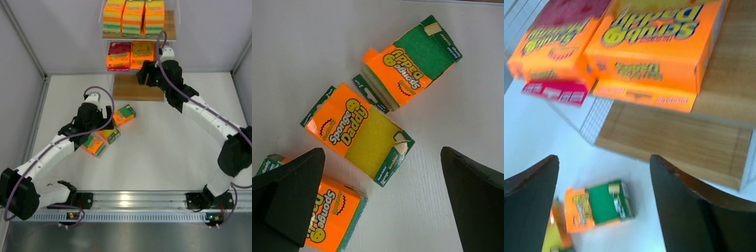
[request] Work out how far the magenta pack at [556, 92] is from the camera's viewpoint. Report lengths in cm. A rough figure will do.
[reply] ~24 centimeters.
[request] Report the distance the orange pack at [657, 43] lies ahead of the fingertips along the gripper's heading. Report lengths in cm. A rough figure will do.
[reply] ~8 centimeters.
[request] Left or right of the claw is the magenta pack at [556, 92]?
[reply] Left.
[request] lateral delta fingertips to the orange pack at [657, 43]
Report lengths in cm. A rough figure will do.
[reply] Right 4 centimeters.
